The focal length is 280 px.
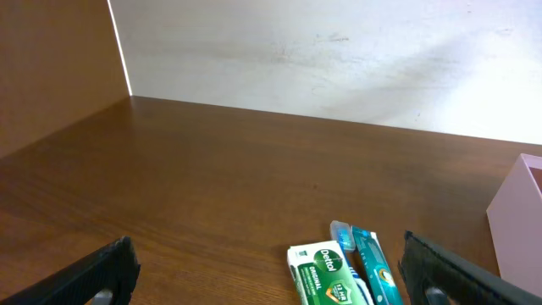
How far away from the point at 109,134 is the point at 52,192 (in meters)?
0.189

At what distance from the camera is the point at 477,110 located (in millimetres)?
539

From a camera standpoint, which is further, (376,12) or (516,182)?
(376,12)

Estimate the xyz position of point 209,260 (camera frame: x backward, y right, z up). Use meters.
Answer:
(-0.296, -0.068, -0.116)

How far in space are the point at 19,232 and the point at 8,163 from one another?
208 mm

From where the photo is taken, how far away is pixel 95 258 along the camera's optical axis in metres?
0.076

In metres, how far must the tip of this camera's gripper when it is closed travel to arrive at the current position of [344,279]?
0.182

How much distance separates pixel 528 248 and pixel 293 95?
0.485 m

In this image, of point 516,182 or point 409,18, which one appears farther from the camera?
point 409,18

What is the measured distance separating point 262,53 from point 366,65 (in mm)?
222

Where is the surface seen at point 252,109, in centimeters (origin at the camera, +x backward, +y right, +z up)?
(-68.0, -4.8, 10.7)

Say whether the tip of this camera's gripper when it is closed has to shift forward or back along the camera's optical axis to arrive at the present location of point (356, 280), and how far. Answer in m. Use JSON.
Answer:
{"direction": "forward", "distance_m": 0.157}

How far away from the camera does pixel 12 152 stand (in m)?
0.493

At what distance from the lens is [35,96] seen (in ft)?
1.709

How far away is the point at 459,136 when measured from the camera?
0.556m

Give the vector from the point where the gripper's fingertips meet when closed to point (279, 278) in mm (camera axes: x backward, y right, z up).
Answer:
(-183, 9, -93)

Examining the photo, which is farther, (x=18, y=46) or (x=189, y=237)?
(x=18, y=46)

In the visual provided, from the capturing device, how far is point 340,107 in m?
0.619

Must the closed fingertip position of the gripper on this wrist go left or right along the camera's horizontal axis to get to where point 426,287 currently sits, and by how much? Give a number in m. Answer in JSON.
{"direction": "right", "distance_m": 0.047}

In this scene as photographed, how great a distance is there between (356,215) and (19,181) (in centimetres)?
50.1

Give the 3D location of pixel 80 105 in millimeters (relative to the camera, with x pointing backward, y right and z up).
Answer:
(-617, -436, 108)

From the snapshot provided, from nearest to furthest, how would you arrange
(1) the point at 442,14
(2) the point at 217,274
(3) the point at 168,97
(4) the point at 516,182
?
1. (2) the point at 217,274
2. (4) the point at 516,182
3. (1) the point at 442,14
4. (3) the point at 168,97

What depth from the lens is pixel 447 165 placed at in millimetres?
464

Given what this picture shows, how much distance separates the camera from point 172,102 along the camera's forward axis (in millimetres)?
722

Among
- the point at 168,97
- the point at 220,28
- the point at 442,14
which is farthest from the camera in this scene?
the point at 168,97

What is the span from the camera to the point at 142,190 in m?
0.402

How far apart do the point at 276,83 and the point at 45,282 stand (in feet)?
1.981
